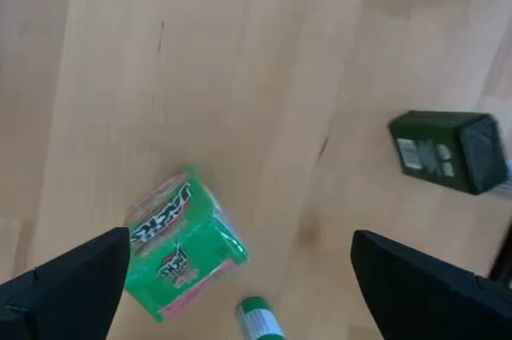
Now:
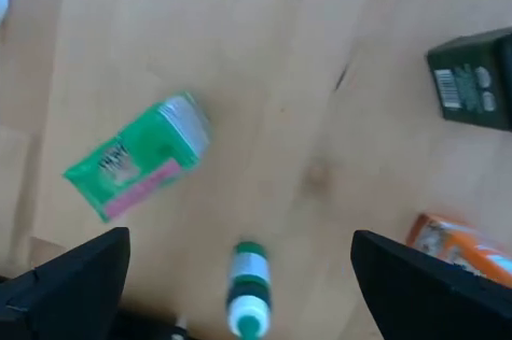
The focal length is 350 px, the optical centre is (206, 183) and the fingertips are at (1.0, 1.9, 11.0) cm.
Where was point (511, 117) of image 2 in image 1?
[469, 185]
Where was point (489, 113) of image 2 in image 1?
[449, 178]
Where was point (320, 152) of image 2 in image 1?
[309, 210]
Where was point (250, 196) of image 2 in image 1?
[252, 256]
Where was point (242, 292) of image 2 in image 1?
out of view
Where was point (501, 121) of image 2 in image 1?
[461, 186]
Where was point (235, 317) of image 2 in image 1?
out of view
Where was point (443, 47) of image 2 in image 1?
[403, 121]
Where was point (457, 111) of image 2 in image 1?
[417, 171]
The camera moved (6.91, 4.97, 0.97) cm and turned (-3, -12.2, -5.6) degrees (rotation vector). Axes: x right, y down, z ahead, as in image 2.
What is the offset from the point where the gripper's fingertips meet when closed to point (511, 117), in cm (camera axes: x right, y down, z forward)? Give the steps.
Match in image 1: (469, 185)
Lens distortion: small
With the camera's turn undone = (469, 185) rotated by (3, 12.2, 5.6) degrees = (609, 201)
Shift in x = 609 - 511 = 98 px
Pixels from centre = 609 - 206 = 403 px
Depth = (focal length × move right - pixels from centre × move ahead) / shift = (350 × 6.91 - 403 × 0.97) / 98 = (2418.5 - 390.91) / 98 = 2027.59 / 98 = 20.7 cm
Right of the camera ≈ 18.3 cm
Down from the camera ≈ -3.9 cm
Offset = (right, down, depth) - fingertips = (18.3, -3.9, 20.7) - (1.0, 1.9, 11.0) = (17.3, -5.8, 9.7) cm
Would closing now pinch that exact spot? no
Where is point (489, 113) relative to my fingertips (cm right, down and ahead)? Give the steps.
Match in image 1: (449, 178)
Lens distortion: small
With the camera's turn undone = (449, 178) rotated by (3, 12.2, 5.6) degrees = (581, 189)
Shift in x = 581 - 489 = 92 px
Pixels from centre = 581 - 206 = 375 px
Depth = (focal length × move right - pixels from centre × move ahead) / shift = (350 × 6.91 - 375 × 0.97) / 92 = (2418.5 - 363.75) / 92 = 2054.75 / 92 = 22.3 cm
Right of the camera ≈ 18.3 cm
Down from the camera ≈ -4.5 cm
Offset = (right, down, depth) - fingertips = (18.3, -4.5, 22.3) - (1.0, 1.9, 11.0) = (17.3, -6.4, 11.3) cm
Would closing now pinch that exact spot? no
